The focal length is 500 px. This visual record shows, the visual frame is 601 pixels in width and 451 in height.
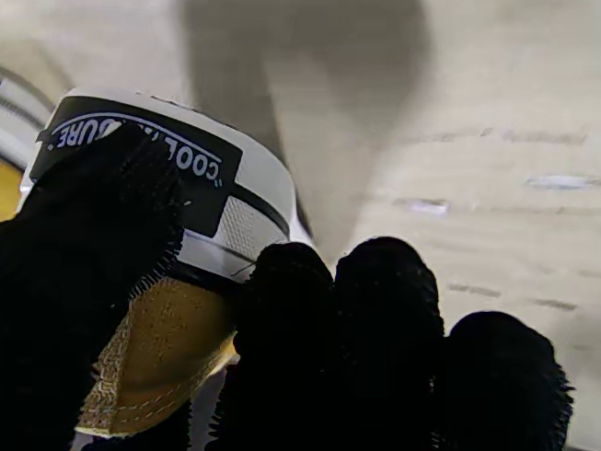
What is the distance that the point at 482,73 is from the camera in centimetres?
13.6

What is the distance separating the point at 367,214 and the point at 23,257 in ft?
0.54

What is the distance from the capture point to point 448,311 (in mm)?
280

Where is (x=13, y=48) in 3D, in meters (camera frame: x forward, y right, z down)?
(0.180, -0.107, -0.066)

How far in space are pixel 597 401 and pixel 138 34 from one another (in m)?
0.34

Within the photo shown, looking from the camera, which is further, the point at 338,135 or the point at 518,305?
the point at 518,305

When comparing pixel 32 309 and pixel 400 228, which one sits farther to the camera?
pixel 400 228

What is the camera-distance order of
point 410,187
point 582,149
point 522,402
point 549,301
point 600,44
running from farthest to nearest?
1. point 549,301
2. point 410,187
3. point 582,149
4. point 600,44
5. point 522,402

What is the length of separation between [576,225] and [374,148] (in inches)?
2.77

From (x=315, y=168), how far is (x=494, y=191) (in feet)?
0.20

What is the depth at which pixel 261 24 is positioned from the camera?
0.14 m

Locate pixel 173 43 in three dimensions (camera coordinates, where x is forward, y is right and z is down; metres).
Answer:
(0.156, -0.039, -0.055)

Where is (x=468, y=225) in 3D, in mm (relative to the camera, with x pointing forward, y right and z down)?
(198, 61, 1)

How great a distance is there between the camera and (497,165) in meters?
0.16

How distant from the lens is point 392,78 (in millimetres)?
144

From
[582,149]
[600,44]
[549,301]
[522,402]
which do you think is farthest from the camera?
[549,301]

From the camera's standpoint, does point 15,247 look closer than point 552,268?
Yes

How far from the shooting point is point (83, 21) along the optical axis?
0.518 feet

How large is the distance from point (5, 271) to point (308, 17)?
0.10 metres

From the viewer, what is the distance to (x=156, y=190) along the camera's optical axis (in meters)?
0.08

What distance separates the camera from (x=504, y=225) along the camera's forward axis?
0.19 meters

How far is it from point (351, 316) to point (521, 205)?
104 mm

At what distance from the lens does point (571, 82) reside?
13.1cm
